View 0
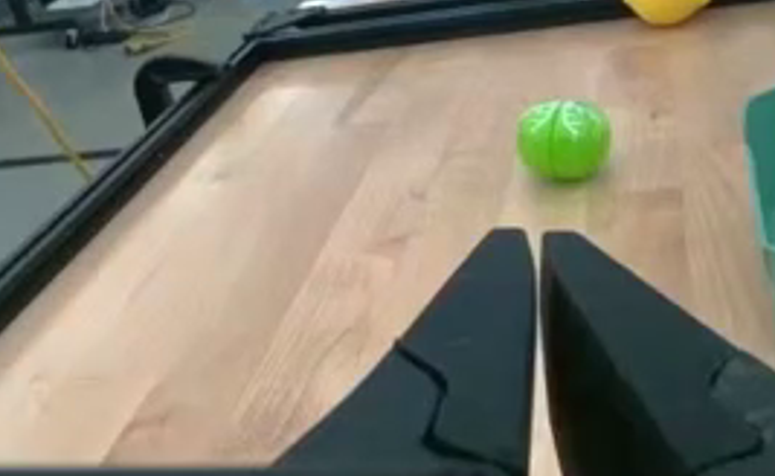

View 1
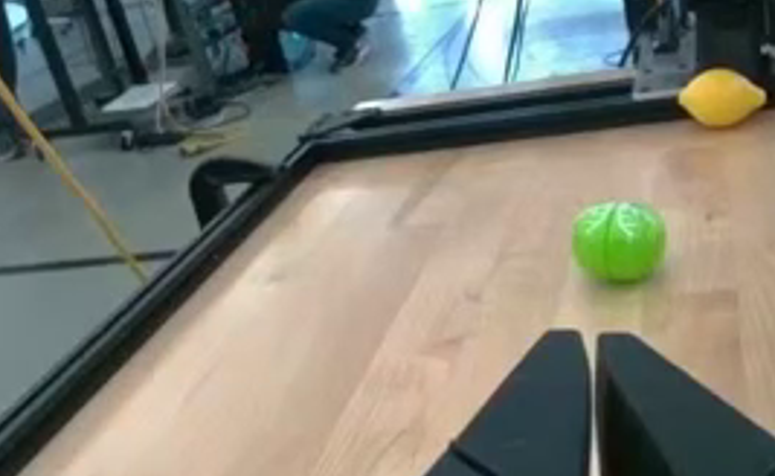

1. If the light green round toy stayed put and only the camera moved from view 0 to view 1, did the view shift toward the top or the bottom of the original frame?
the top
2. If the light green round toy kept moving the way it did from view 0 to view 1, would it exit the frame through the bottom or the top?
the bottom
